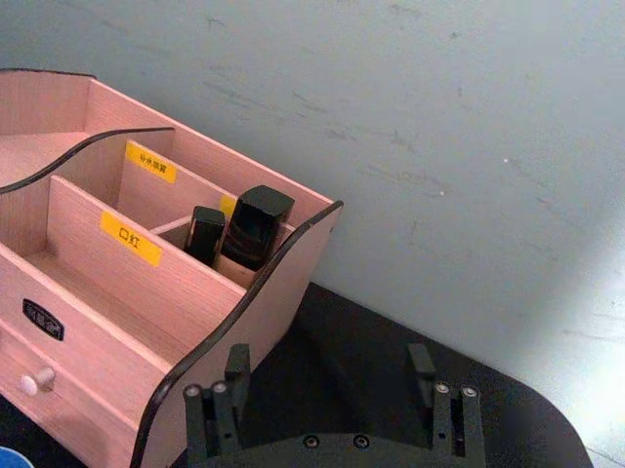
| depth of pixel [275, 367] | 0.314 meters. |
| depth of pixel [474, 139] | 0.353 meters. |
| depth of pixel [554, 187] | 0.348 meters. |
